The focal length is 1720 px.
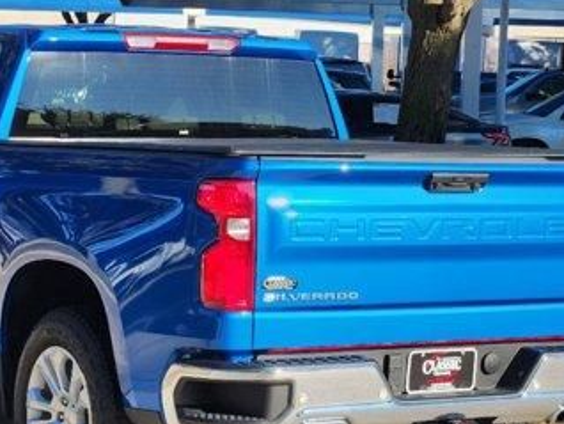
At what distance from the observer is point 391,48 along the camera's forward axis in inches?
2326

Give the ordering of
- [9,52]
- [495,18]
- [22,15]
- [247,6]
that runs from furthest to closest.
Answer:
[22,15], [495,18], [247,6], [9,52]

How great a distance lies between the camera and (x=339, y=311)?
600 cm

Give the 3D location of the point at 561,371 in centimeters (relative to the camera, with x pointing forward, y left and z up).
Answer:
(646, -104, -60)

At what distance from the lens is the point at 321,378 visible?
5.85 meters

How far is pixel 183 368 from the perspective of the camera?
5818 mm

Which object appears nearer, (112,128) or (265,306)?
(265,306)

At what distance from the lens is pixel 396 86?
129ft

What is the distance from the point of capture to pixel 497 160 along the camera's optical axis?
6.34m

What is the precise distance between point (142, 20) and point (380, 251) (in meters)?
40.7

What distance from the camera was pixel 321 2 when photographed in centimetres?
3202

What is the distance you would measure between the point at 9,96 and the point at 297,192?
191cm

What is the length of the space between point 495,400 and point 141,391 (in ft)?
4.35

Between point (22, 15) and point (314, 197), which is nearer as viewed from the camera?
point (314, 197)

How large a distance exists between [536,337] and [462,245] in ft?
1.74

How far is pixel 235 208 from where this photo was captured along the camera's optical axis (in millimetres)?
5745

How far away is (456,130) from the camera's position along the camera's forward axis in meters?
19.6

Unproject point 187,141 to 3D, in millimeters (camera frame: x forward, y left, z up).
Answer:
(7694, 425, 319)

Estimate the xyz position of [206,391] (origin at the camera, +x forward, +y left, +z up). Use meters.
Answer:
(5.89, 0.26, -0.62)

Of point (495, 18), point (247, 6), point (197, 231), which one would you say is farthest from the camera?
point (495, 18)

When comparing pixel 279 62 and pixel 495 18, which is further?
pixel 495 18

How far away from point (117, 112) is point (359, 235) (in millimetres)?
2052

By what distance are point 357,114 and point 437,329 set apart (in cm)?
1305
